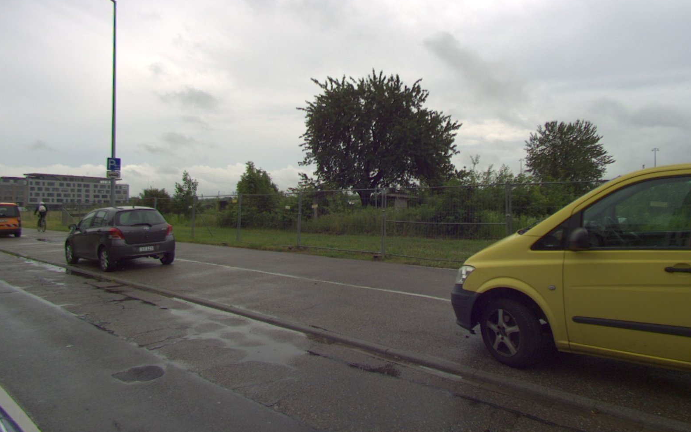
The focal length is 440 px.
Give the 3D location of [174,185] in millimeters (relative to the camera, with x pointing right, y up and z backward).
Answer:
(-16020, 2789, -41118)

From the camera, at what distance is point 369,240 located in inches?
771

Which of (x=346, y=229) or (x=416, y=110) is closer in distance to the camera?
(x=346, y=229)

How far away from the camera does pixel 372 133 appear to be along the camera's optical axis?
34129 millimetres

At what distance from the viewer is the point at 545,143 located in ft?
202

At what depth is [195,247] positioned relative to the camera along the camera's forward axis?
16566 millimetres

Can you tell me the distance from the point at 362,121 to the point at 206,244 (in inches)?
680

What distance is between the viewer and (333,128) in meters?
35.2

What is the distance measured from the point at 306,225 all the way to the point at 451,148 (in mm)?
13268

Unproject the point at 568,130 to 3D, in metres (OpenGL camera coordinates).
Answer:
(31.26, 11.68, -61.21)

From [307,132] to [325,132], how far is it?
1.39m

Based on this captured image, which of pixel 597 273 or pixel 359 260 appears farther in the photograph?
pixel 359 260

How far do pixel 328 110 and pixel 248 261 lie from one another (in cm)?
2145

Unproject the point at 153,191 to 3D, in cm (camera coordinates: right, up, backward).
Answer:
(-1752, 222, -3995)

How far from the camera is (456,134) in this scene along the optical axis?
1298 inches

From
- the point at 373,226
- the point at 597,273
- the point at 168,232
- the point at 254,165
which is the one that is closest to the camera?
the point at 597,273

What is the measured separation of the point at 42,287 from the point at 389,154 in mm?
25250

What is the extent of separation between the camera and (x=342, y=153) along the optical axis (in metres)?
32.5

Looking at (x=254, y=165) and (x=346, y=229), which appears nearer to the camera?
(x=346, y=229)

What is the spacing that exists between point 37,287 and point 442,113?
28.7 m

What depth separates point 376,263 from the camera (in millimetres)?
11761

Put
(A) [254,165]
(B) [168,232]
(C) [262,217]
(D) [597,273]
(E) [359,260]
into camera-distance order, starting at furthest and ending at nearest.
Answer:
(A) [254,165] → (C) [262,217] → (E) [359,260] → (B) [168,232] → (D) [597,273]

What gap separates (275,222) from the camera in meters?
27.0
